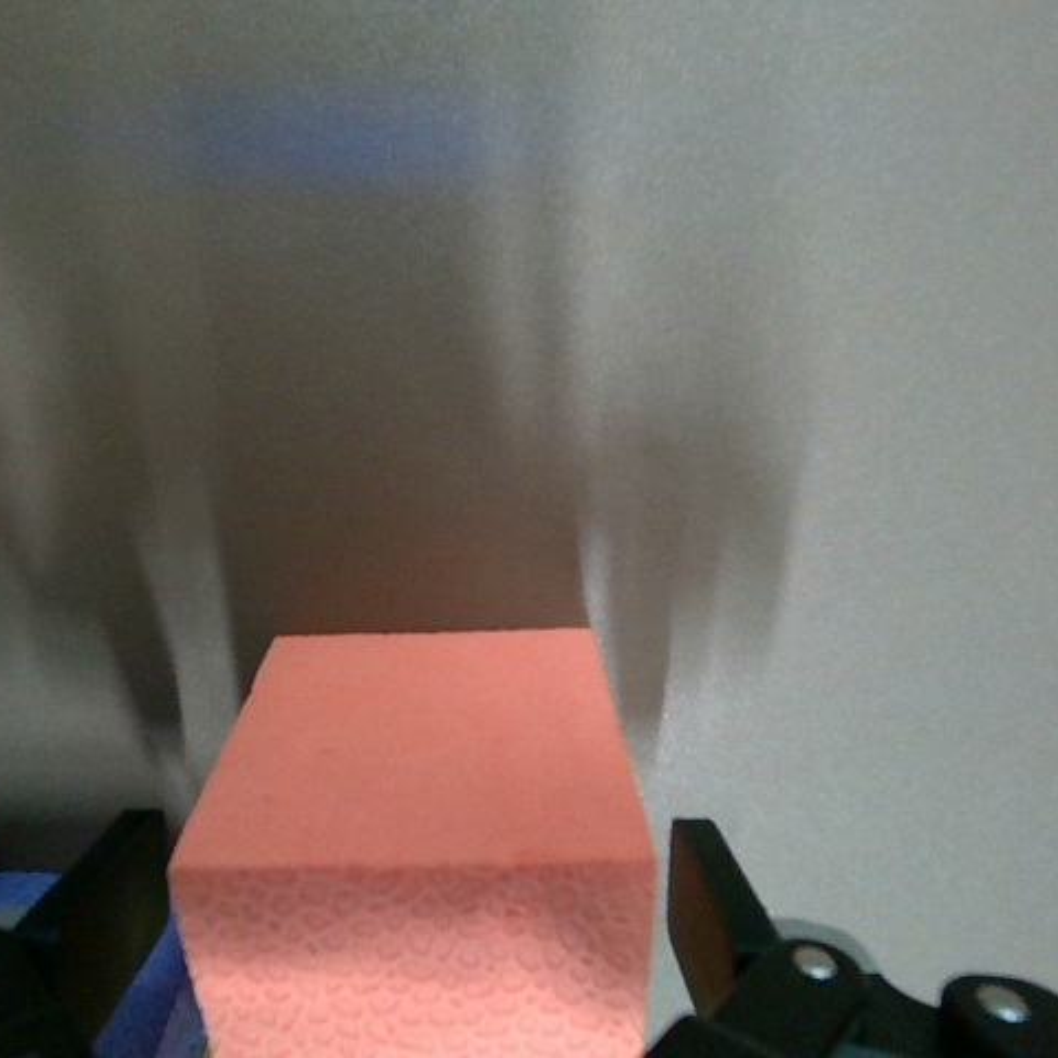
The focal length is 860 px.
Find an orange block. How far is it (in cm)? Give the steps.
Location: (417, 851)
Endpoints: (179, 843), (651, 843)
Span in the image = 651 - 179 = 472 px
Physical span ≈ 5.8 cm
Distance = focal length · physical span / span in the image = 860 · 5.8 / 472 = 10.6 cm
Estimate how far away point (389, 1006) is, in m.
0.109
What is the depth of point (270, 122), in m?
0.127
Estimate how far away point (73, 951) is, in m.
0.116
